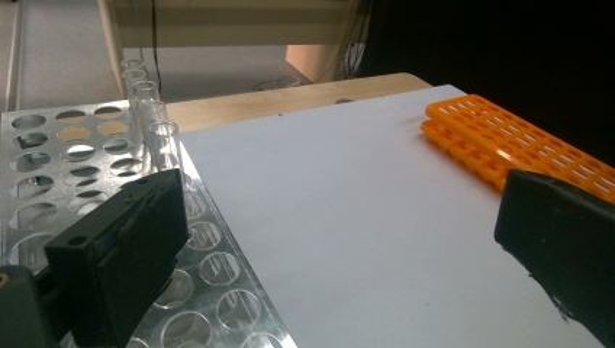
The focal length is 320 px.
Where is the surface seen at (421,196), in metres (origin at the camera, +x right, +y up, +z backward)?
(0.126, -0.026, -0.343)

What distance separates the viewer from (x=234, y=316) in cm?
13.9

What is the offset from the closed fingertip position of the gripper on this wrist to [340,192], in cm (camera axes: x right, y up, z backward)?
(2.4, -1.3, -21.1)

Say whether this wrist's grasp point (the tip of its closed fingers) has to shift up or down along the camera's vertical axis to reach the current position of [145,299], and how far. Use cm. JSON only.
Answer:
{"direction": "down", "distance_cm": 2.1}

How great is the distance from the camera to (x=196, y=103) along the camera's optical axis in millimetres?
444

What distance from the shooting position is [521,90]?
1075mm

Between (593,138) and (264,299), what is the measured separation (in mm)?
1189

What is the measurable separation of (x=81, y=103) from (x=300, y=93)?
1.514 meters

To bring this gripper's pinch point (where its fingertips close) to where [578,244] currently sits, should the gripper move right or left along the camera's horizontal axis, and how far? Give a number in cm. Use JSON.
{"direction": "right", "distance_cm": 4.9}

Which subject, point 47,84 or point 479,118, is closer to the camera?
point 479,118

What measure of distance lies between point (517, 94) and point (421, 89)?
0.735 m

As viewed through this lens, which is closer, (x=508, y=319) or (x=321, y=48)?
(x=508, y=319)

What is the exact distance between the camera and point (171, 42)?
139.2 cm

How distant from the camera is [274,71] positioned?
2.202 meters

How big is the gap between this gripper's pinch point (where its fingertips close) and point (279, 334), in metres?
0.073

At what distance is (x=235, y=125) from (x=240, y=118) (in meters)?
0.056

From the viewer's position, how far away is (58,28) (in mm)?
2189

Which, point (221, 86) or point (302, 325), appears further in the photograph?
point (221, 86)

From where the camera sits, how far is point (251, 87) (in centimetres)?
195.7

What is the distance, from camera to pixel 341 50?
186.4cm

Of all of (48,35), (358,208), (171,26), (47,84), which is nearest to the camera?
(358,208)

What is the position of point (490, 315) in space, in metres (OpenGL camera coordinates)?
(0.146, -0.112, -0.245)

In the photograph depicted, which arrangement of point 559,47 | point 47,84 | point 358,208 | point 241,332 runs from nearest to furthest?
1. point 241,332
2. point 358,208
3. point 559,47
4. point 47,84

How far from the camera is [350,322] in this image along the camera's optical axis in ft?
0.720

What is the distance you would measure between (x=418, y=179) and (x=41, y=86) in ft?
6.545

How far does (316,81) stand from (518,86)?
4.106 feet

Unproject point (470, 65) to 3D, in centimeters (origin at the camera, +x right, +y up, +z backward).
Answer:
(64.3, 41.8, -121.8)
